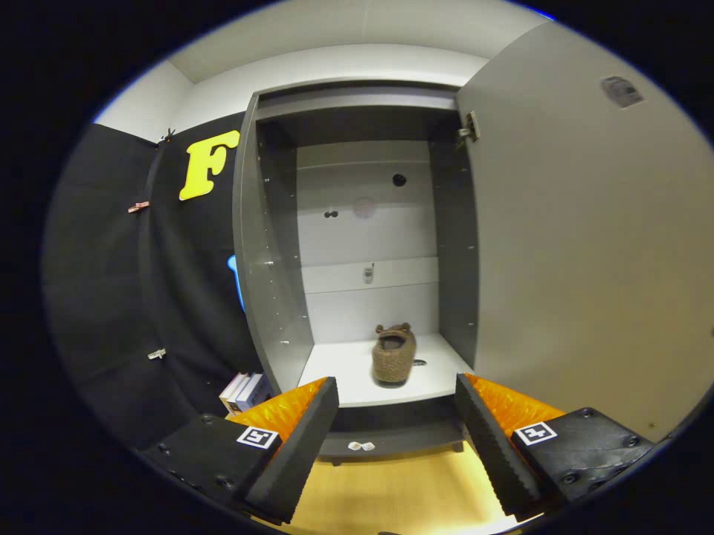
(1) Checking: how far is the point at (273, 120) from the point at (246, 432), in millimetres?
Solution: 482 millimeters
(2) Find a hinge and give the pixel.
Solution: (468, 130)
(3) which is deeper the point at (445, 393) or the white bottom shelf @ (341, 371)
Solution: the white bottom shelf @ (341, 371)
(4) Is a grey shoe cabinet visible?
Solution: yes
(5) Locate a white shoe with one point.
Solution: No white shoe in view, so I can't say.
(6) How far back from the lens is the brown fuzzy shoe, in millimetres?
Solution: 411 millimeters
